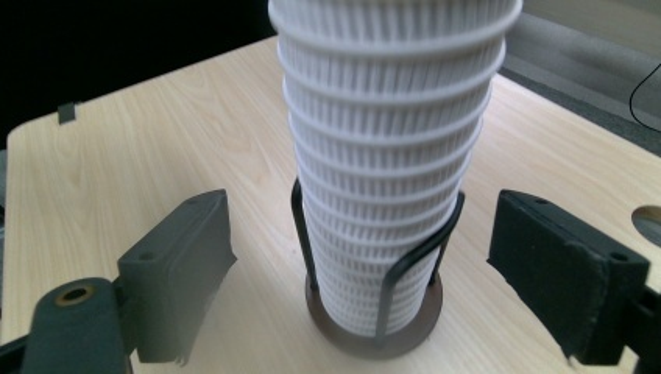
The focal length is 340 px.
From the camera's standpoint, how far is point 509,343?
9.69 inches

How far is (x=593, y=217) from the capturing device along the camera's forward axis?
310mm

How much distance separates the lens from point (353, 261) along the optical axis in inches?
6.67

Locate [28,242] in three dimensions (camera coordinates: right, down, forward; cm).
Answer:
(-29.4, 5.5, 32.8)

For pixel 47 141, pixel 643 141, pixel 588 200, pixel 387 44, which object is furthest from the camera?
pixel 643 141

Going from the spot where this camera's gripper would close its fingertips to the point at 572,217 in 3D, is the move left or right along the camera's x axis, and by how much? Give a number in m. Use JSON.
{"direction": "right", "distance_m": 0.049}

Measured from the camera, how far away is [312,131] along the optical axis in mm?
123

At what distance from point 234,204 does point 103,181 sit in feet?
0.535

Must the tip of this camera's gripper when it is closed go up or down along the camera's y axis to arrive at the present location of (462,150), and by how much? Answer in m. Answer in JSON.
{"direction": "up", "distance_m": 0.020}

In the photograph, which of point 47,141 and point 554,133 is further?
point 47,141

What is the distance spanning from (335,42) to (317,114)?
0.027 m

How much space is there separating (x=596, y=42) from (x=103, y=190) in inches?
71.53

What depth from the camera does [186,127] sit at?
43.2cm

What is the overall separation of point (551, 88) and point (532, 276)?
1805 mm

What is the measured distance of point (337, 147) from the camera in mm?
122

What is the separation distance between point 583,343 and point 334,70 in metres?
0.090

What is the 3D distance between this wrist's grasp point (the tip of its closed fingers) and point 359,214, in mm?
29

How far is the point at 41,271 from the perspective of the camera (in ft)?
1.001

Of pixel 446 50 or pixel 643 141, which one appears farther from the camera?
pixel 643 141

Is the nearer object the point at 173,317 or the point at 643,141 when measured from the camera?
the point at 173,317

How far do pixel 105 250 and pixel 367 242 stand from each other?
0.284 metres

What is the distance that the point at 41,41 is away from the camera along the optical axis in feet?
2.423

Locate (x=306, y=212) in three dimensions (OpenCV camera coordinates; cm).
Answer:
(-1.2, 1.4, 18.0)

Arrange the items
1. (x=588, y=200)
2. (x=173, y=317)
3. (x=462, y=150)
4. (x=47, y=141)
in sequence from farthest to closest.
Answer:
(x=47, y=141), (x=588, y=200), (x=462, y=150), (x=173, y=317)

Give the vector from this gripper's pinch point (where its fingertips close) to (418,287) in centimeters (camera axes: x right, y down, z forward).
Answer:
(4.4, 5.4, 9.0)

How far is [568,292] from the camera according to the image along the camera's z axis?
0.072 metres

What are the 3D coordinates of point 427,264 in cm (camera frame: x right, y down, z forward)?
(5.4, 4.3, 18.6)
